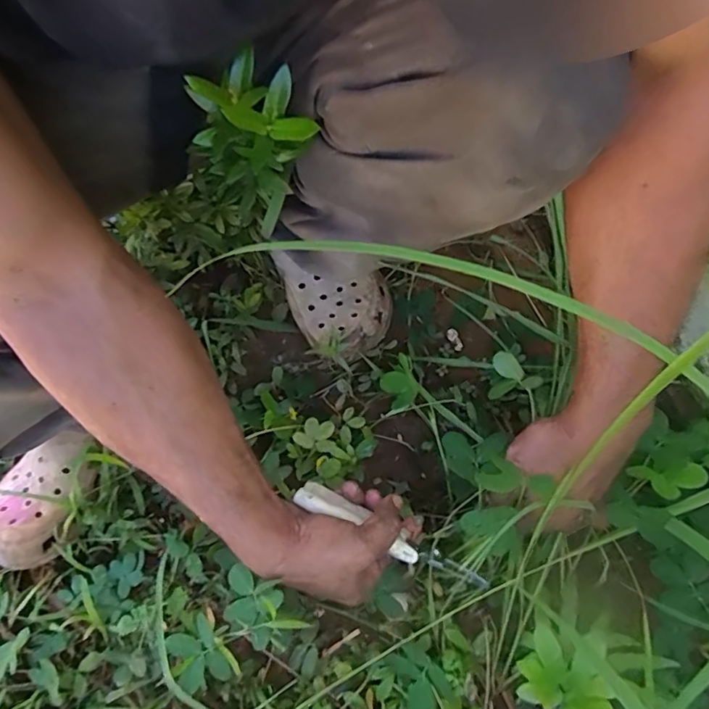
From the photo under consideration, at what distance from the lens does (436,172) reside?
26.1 cm

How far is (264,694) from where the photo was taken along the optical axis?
421 mm

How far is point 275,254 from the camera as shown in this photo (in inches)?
22.57

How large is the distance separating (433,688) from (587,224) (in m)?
0.34

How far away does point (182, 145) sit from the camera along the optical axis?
380 millimetres

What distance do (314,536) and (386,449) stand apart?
0.624ft

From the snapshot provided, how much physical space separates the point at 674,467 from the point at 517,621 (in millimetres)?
172

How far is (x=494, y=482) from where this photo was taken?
364 mm

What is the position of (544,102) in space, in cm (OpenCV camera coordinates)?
(7.8, -10.3, 21.7)

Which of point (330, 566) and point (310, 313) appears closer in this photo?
point (330, 566)

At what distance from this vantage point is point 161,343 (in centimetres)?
32.7

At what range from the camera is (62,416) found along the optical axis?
1.603ft

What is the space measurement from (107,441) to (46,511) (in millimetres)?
234

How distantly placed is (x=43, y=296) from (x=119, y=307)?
40 mm

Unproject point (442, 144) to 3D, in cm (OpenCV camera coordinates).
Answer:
(4.0, -9.6, 24.2)

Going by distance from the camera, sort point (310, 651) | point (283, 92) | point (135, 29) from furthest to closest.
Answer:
point (310, 651) → point (283, 92) → point (135, 29)

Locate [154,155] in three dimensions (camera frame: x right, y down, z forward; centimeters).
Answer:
(-14.3, -14.2, 37.9)

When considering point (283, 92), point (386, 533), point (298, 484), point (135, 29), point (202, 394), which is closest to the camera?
point (135, 29)

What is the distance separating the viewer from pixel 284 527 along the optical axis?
37.2 cm

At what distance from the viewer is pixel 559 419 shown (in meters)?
0.37

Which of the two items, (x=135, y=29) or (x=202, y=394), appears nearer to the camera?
(x=135, y=29)

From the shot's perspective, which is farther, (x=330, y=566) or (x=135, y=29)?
(x=330, y=566)

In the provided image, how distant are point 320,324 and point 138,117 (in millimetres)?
266
